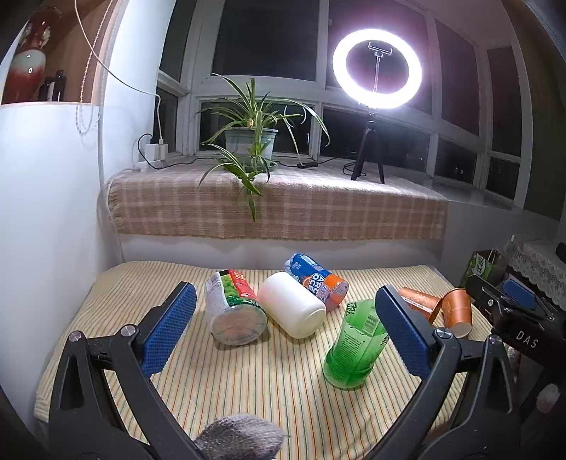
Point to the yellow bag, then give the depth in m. Not in the image
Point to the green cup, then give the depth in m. [354, 347], 0.19 m
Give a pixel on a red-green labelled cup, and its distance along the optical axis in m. [235, 311], 0.25 m
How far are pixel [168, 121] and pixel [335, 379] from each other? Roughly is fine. 1.16 m
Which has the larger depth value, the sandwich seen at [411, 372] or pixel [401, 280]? Not found
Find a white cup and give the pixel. [292, 310]
